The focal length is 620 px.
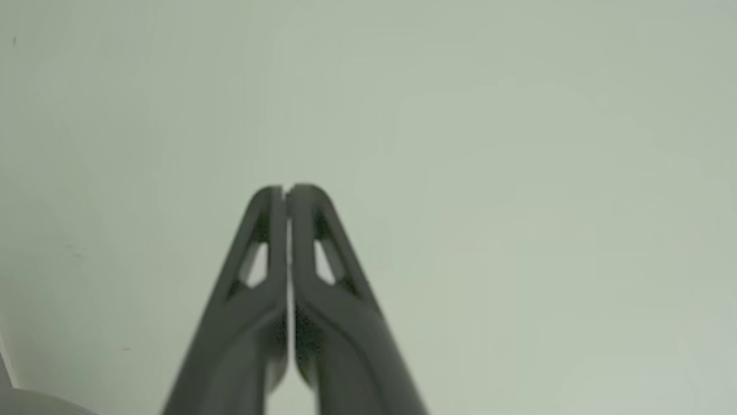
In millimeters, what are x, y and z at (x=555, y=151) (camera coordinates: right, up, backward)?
(211, 66, -740)

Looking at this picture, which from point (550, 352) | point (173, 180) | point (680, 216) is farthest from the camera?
point (550, 352)

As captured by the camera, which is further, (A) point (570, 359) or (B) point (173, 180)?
(A) point (570, 359)

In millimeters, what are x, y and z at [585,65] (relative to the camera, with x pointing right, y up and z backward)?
(228, 152, -681)

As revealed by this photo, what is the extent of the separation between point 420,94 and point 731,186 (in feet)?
1.295

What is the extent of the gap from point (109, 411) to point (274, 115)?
580mm

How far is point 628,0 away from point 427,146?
24.9cm

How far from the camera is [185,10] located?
597 millimetres

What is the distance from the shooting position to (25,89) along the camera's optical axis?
626mm

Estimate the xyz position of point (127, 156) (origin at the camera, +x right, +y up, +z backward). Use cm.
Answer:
(-28.0, 5.9, -68.7)

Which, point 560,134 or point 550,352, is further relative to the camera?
point 550,352

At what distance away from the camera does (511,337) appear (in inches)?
35.81

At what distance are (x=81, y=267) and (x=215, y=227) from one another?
0.195 metres

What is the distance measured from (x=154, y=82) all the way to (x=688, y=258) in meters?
0.694

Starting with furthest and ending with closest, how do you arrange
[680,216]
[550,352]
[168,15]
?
[550,352]
[680,216]
[168,15]

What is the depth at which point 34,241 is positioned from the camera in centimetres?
74.5

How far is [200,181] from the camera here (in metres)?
0.716

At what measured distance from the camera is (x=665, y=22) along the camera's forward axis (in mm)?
660

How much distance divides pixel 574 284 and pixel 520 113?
0.272 metres

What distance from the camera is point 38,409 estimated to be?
2.149 ft

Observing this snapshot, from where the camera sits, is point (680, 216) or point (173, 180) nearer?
point (173, 180)

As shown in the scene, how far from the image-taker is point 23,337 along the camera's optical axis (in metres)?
0.841

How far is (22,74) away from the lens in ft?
2.018
